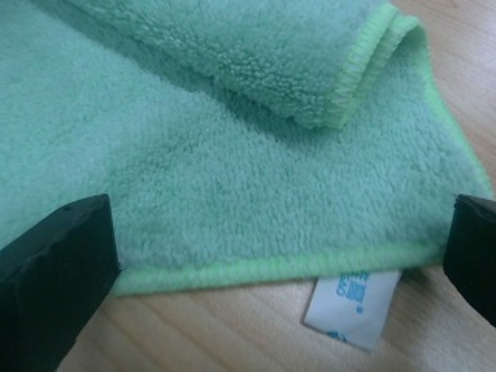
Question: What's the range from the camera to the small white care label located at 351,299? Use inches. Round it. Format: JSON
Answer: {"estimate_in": 4}

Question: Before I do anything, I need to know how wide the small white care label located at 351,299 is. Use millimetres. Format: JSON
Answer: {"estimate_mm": 23}

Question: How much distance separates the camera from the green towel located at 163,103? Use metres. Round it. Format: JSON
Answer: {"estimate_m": 0.11}

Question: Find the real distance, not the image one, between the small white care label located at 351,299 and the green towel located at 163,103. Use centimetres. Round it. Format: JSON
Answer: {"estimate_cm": 8}

